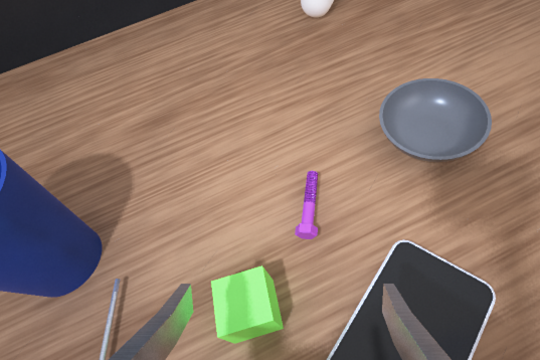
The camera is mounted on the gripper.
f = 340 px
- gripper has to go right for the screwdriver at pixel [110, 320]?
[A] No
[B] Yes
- A
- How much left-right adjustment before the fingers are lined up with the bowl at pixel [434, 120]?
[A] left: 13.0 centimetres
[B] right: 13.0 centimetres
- B
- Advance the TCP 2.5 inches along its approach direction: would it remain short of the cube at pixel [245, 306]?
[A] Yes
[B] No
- B
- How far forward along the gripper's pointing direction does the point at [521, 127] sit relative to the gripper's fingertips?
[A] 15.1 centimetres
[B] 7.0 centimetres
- A
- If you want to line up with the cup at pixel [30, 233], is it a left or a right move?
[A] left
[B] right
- A
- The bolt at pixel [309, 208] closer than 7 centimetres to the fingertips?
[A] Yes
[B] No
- B
